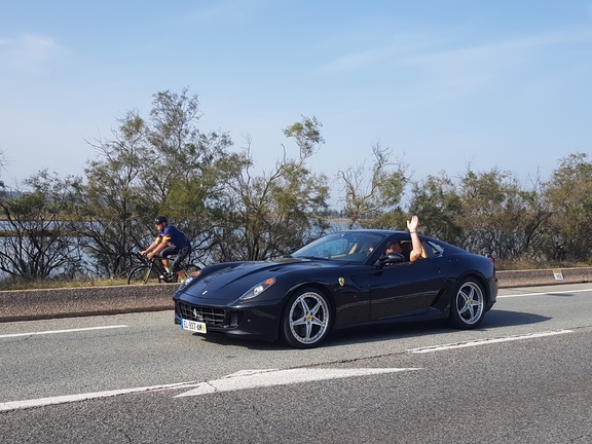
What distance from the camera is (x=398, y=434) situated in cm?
469

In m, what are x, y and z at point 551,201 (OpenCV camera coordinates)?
(9.15, -0.72, 23.70)

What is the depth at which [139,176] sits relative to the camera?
66.8ft

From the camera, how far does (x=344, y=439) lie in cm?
454

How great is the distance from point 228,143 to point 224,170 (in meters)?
1.27

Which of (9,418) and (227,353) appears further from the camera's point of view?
(227,353)

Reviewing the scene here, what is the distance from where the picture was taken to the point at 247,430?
15.3 feet

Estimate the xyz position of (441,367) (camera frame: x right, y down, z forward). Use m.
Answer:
(1.50, 1.50, 6.81)

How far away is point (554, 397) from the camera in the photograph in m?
5.79

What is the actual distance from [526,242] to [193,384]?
19803 millimetres

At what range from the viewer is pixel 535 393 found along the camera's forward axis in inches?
233

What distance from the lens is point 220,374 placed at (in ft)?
20.4

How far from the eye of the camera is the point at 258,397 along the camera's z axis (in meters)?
5.49

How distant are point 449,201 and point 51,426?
62.6 ft

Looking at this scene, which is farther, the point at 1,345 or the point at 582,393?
the point at 1,345

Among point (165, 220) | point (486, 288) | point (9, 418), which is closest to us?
point (9, 418)

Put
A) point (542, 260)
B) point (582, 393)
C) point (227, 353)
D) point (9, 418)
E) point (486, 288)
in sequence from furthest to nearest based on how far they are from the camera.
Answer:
point (542, 260)
point (486, 288)
point (227, 353)
point (582, 393)
point (9, 418)

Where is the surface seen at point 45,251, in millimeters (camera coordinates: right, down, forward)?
(-7041, 824, 18727)

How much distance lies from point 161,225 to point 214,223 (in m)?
7.80

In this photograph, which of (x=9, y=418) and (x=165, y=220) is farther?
(x=165, y=220)

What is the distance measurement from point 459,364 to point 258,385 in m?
2.36

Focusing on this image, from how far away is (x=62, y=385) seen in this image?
226 inches

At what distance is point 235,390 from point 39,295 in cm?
515
